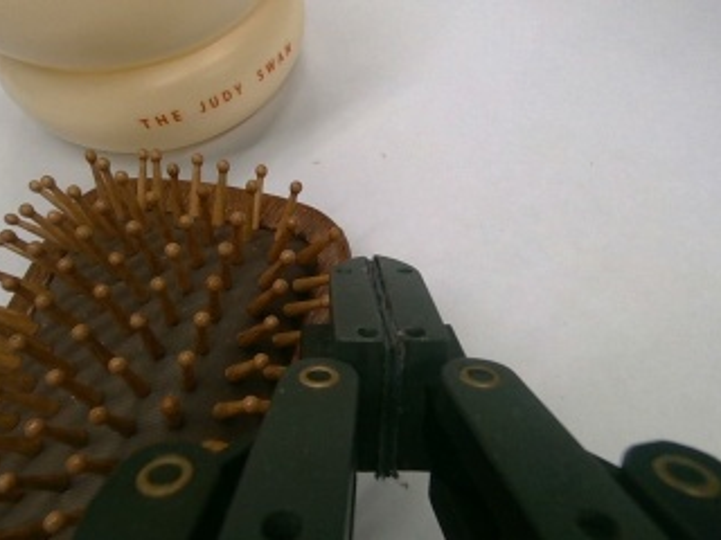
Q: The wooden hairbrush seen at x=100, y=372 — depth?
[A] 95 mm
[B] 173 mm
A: [A]
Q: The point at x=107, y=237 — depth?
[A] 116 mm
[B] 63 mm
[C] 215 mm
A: [A]
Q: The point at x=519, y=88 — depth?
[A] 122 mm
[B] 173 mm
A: [B]
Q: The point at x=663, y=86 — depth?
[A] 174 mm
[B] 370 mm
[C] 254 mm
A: [A]
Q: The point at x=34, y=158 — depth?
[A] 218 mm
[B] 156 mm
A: [B]
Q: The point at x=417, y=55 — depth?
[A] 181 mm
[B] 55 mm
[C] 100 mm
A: [A]
